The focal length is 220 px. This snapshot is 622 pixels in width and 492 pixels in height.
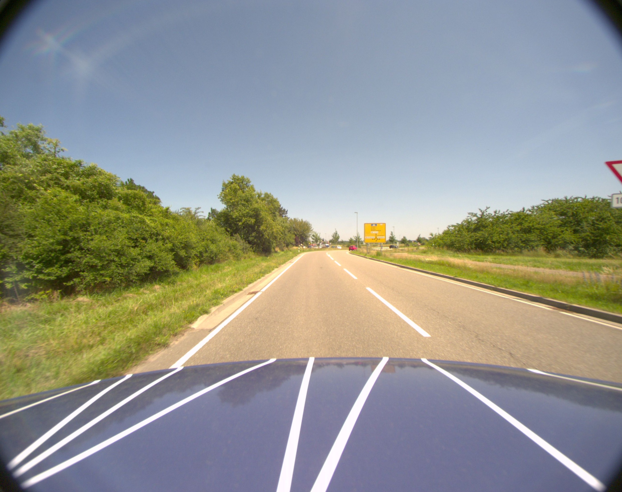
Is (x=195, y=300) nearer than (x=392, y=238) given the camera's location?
Yes

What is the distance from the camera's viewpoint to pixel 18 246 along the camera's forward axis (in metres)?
5.61

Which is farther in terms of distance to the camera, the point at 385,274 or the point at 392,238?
the point at 392,238

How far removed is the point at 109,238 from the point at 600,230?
4619 centimetres

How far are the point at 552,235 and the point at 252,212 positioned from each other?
130 feet

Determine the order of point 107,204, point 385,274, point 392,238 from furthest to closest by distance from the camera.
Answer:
point 392,238 > point 385,274 > point 107,204

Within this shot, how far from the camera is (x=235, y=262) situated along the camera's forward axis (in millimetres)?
18438

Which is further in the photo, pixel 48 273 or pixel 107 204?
pixel 107 204

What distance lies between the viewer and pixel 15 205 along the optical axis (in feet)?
22.7

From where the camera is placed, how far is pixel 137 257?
25.0 feet

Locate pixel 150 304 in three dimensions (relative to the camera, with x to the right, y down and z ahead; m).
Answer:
(-4.24, 1.46, 5.74)

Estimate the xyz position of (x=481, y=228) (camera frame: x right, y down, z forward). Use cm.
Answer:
(2606, -308, 3352)

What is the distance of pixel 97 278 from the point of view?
6.18m

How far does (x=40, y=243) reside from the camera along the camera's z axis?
18.3ft

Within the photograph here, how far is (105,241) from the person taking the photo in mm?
7031

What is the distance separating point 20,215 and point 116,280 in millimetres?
3568

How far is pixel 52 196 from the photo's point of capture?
6773mm

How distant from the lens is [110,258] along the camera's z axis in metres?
6.13

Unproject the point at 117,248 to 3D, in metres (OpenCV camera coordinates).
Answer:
(-5.49, -0.01, 6.16)

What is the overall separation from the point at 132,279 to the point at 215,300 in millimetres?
3481

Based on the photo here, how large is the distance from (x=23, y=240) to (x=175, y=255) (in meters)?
3.99

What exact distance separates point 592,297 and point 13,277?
14.3 meters

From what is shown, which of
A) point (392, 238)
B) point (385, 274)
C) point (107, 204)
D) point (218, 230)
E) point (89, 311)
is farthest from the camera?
point (392, 238)
